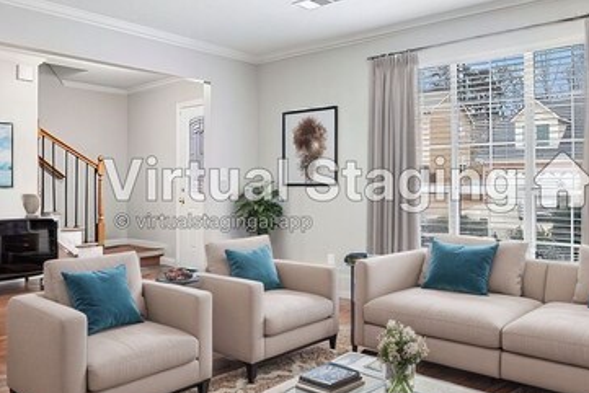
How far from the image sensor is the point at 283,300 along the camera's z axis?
3.71 meters

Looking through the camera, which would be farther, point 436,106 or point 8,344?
point 436,106

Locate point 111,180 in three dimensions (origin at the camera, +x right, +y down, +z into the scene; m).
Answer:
(-3.10, -0.29, 9.49)

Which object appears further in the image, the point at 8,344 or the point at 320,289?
the point at 320,289

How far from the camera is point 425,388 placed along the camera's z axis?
7.44ft

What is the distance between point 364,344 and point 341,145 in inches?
104

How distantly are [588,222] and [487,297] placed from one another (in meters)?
1.16

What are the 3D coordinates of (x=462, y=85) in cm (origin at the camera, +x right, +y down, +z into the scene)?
(164, -108, 485)

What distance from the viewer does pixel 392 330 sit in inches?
85.2

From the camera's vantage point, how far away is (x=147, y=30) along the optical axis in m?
5.52

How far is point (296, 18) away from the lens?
5.08 meters

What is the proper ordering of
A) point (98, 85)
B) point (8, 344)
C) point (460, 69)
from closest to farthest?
point (8, 344) → point (460, 69) → point (98, 85)

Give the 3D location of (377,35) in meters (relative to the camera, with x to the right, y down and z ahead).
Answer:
(0.90, -1.72, 5.43)

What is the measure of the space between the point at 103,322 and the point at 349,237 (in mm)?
3224

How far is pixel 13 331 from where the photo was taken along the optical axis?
3023 millimetres

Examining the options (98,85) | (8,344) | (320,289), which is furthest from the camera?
(98,85)

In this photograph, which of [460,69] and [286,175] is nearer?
[460,69]

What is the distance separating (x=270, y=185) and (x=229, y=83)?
1.33m

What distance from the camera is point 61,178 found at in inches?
328

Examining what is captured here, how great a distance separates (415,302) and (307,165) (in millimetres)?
2988

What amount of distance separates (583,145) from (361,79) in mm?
2477

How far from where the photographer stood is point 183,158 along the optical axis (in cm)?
842

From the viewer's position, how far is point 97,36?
5197mm
